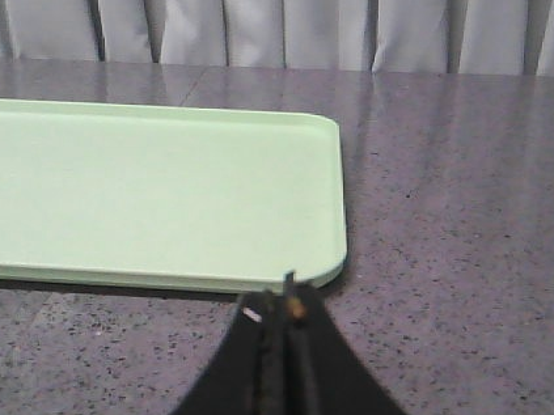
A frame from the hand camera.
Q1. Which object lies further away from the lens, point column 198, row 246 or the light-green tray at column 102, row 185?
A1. The light-green tray at column 102, row 185 sits farther back.

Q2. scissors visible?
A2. no

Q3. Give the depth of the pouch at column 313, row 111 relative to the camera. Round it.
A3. I can't see the pouch here.

